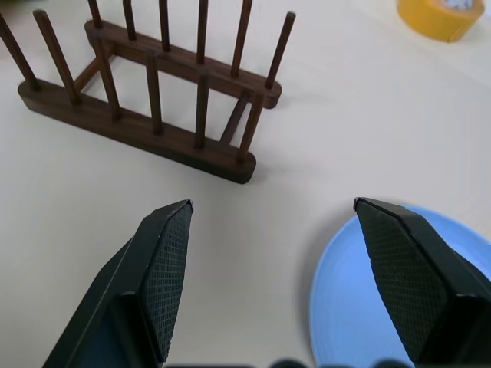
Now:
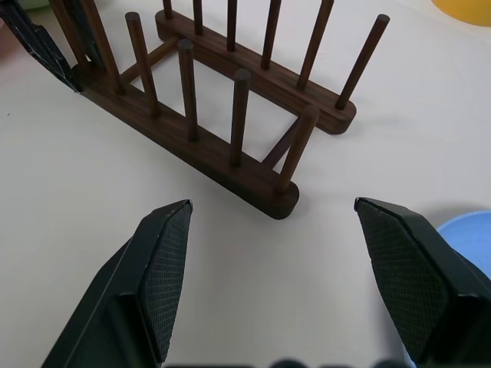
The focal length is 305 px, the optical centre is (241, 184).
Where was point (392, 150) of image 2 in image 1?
[313, 115]
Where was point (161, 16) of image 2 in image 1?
[91, 26]
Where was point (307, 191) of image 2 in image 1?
[260, 156]
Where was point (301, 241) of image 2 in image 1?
[264, 197]
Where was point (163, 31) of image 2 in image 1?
[94, 40]
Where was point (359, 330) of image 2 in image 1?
[319, 248]
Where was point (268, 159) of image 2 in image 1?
[224, 137]
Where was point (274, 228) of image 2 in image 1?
[241, 191]
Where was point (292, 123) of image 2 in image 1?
[235, 105]
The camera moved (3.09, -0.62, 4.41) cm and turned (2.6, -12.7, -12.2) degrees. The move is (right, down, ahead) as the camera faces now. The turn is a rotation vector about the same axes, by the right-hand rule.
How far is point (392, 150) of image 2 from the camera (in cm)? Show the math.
Match in image 1: (313, 115)
Lens distortion: small
With the camera's turn undone = (313, 115) rotated by (-2.6, 12.7, 12.2) degrees = (401, 150)
Disparity in x = 401 - 392 = 9 px, too small to triangulate
Depth by eye ≈ 24.9 cm
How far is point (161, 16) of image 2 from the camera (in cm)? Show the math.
Match in image 1: (91, 26)
Lens distortion: small
With the camera's turn undone = (91, 26) rotated by (-2.6, 12.7, 12.2) degrees = (201, 34)
Disparity in x = 201 - 161 = 40 px
Pixels from centre = 201 - 241 = -40 px
Depth = (focal length × move right - pixels from centre × move ahead) / disparity = (305 × 3.09 - (-40) × 4.41) / 40 = (942.45 - (-176.4)) / 40 = 1118.85 / 40 = 28.0 cm
